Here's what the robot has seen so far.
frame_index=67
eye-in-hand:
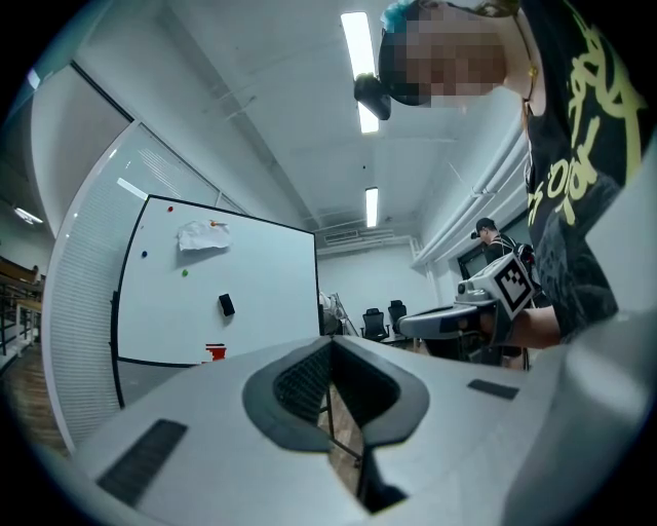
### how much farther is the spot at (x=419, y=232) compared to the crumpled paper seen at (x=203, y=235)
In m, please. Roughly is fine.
about 2.6 metres

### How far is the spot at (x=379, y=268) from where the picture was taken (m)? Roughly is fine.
about 3.4 metres

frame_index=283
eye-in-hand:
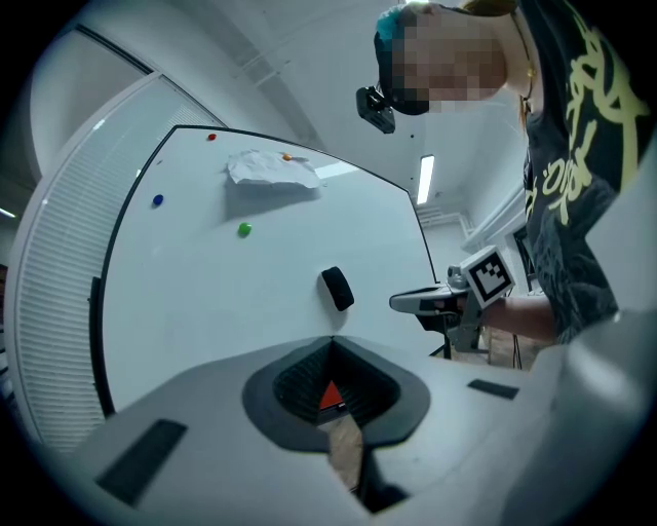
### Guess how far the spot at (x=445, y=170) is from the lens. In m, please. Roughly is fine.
about 2.1 metres

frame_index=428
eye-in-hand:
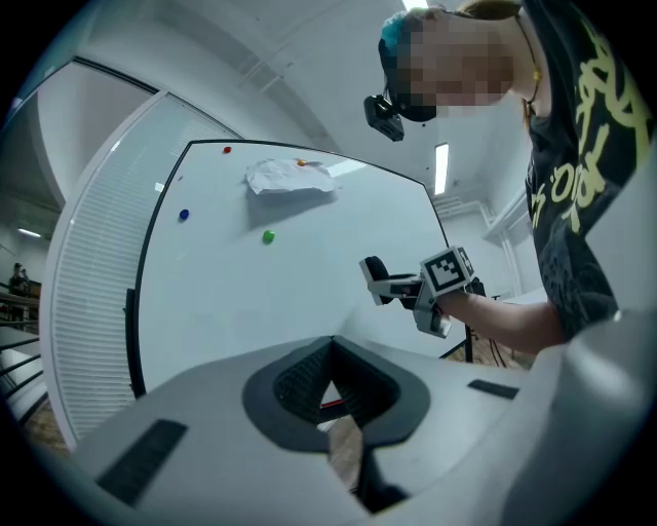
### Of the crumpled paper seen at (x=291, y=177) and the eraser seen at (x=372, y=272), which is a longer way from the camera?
the crumpled paper

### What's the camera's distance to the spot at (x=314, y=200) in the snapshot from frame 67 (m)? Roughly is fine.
about 2.9 metres

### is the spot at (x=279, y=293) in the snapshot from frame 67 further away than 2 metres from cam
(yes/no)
no

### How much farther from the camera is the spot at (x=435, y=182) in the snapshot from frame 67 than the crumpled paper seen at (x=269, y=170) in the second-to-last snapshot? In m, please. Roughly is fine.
1.9 metres

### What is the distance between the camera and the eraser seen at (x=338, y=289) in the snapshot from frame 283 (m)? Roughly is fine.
about 0.4 metres

